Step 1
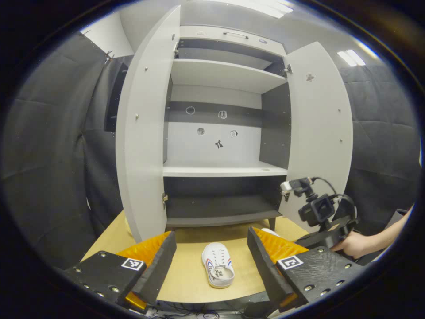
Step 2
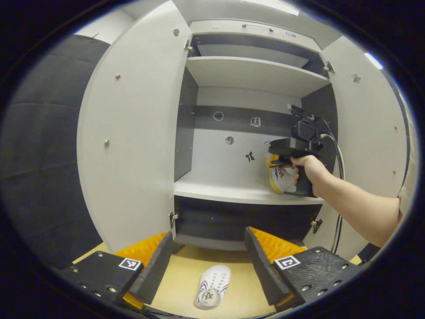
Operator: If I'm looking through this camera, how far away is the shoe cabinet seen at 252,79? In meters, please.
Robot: about 0.451m
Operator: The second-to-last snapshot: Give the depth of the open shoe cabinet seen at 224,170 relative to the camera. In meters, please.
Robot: about 0.488m
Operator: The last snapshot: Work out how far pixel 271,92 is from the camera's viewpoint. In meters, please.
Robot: about 0.521m
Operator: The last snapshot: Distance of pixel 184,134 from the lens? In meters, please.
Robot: about 0.466m
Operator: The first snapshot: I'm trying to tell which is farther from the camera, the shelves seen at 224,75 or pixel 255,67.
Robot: pixel 255,67
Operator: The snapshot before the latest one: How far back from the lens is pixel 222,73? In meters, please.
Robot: about 0.497m
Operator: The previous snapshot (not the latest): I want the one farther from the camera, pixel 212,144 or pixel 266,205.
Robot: pixel 212,144
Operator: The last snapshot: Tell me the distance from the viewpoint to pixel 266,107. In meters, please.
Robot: about 0.535m
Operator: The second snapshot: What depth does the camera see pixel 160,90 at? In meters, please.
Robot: about 0.240m
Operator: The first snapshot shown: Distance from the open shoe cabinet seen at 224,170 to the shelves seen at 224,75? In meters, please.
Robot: about 0.467m
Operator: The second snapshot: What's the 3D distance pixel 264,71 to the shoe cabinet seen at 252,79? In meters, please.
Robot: about 0.083m
